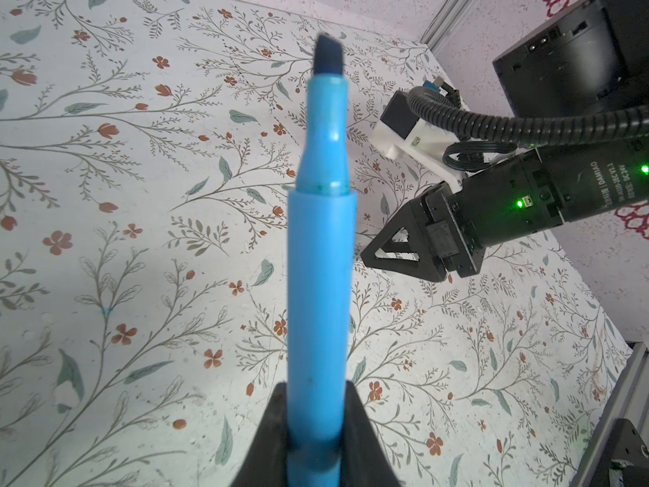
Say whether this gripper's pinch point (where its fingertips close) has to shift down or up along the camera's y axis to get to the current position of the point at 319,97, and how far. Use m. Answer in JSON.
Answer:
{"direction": "up", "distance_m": 0.077}

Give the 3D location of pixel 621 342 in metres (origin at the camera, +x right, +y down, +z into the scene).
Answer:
(0.510, 0.158, 0.486)

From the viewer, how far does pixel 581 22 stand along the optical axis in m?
0.146

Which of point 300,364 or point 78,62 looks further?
point 78,62

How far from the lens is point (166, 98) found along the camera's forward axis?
278 mm

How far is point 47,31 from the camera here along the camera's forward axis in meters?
0.251

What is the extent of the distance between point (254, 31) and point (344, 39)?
18.4 centimetres

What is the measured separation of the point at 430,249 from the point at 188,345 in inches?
7.87

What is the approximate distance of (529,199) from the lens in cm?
19.2

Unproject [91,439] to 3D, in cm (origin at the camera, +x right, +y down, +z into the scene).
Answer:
(-14.0, 11.1, 16.1)

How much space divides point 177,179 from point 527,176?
11.11 inches

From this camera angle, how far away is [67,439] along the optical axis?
157 millimetres

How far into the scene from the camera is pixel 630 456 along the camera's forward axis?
355 mm

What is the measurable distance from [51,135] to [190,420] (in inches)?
9.43

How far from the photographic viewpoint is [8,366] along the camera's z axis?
15.7 centimetres

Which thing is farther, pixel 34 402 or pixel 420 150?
pixel 420 150

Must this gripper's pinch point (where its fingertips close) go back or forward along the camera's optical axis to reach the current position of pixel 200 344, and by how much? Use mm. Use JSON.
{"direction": "forward", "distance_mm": 112}

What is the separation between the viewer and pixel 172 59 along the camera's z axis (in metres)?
0.304

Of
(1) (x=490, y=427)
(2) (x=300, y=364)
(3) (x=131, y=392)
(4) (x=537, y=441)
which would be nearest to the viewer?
(2) (x=300, y=364)

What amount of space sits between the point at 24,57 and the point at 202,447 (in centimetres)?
34.1

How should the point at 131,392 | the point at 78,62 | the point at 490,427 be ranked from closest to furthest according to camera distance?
the point at 131,392 < the point at 78,62 < the point at 490,427

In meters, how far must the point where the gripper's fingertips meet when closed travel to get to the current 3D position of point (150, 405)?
0.150

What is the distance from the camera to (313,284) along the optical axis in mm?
58

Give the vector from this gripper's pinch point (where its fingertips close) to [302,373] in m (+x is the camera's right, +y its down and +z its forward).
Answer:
(-0.002, -0.021, -0.030)

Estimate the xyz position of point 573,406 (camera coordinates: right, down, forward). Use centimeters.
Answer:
(32.4, 19.8, 36.7)

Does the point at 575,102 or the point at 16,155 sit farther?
the point at 16,155

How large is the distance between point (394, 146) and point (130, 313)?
0.243 metres
